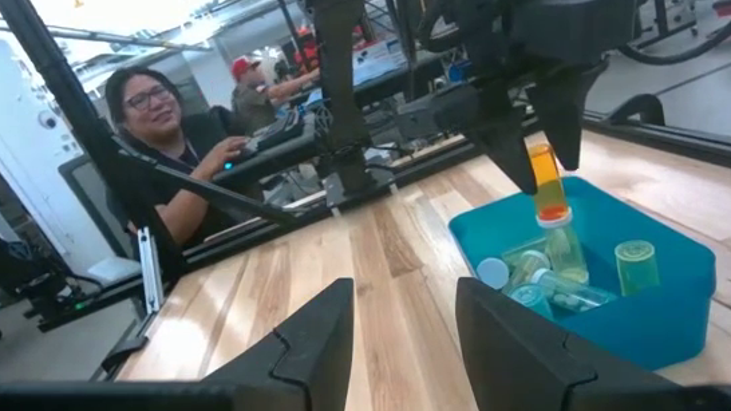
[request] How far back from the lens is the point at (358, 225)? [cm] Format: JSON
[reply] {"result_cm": 67.5}
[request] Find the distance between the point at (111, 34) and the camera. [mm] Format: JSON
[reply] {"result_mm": 3709}
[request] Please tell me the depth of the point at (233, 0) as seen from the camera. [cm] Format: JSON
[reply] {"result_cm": 378.6}
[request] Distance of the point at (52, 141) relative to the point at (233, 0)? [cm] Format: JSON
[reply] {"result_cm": 190.8}
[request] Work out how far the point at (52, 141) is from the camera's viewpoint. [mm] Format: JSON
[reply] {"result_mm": 3570}
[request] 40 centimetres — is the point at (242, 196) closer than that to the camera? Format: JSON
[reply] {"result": false}
